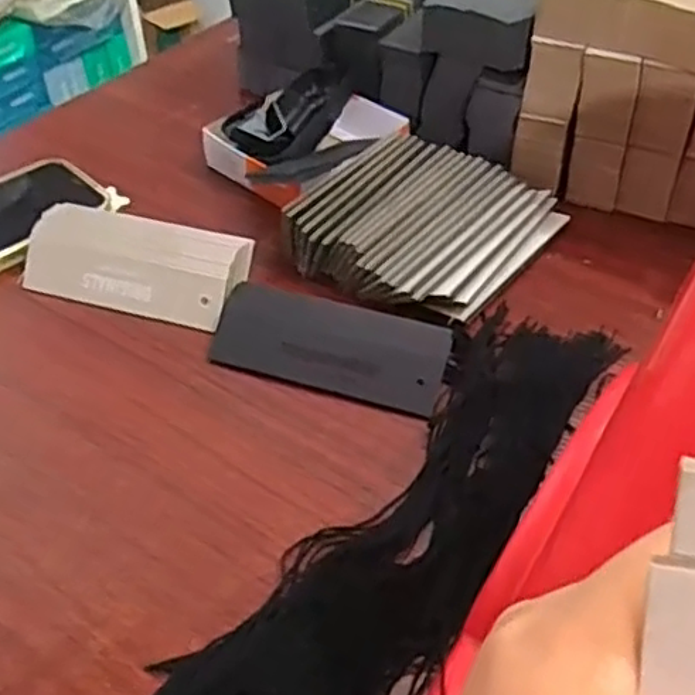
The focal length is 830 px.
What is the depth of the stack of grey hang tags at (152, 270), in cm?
48.0
